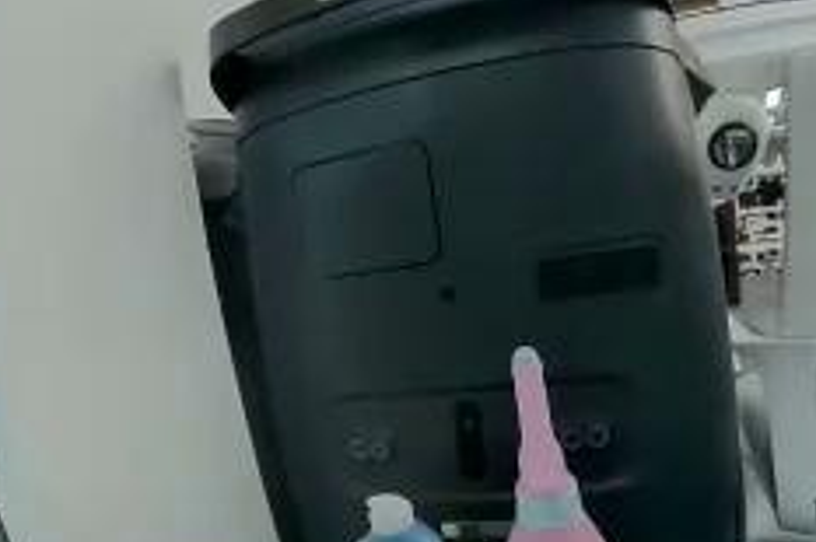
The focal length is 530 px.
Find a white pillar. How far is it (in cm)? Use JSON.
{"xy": [54, 148], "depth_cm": 38.5}
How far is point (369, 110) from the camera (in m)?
0.50
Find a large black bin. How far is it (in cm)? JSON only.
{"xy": [467, 117], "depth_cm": 47.8}
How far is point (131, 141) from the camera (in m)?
0.45
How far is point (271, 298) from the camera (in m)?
0.59
